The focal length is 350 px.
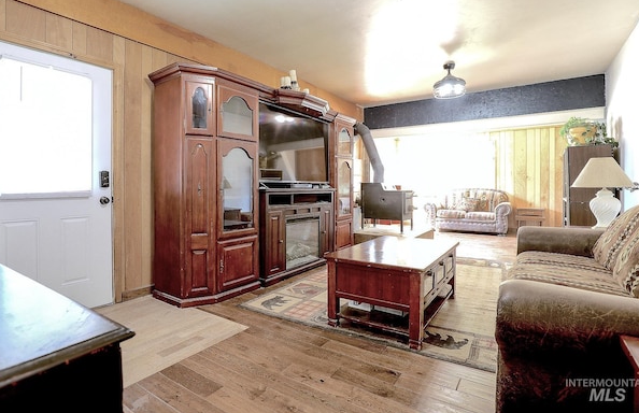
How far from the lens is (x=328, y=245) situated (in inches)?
167

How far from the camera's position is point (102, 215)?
8.99 ft

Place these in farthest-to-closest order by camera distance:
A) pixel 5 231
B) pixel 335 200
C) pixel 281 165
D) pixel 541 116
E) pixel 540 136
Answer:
pixel 540 136
pixel 541 116
pixel 335 200
pixel 281 165
pixel 5 231

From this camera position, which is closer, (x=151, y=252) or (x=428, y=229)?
(x=151, y=252)

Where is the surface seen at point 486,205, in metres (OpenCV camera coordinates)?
(3.38, -0.02, 7.10)

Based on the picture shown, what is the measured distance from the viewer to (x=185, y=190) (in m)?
2.74

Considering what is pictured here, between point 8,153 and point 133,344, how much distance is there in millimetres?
1547

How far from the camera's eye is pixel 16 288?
2.67 ft

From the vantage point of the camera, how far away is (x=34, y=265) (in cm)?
239

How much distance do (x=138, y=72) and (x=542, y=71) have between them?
16.5 feet

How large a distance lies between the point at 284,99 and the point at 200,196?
139 cm

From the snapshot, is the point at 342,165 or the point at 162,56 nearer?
the point at 162,56

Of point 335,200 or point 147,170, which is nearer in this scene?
point 147,170

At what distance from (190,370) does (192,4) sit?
9.23ft

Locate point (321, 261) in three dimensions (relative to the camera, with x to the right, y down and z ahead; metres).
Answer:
(0.02, 0.66, 4.14)

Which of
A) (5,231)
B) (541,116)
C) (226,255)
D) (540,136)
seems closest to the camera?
(5,231)

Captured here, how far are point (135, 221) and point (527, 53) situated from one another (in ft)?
15.2

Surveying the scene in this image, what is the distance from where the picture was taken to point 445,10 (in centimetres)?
305

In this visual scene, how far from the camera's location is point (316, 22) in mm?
3239

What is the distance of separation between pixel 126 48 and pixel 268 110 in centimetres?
133

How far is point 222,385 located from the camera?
1664mm

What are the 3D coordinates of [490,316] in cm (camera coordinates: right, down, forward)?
(123, 80, 256)

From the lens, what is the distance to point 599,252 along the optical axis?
7.32ft
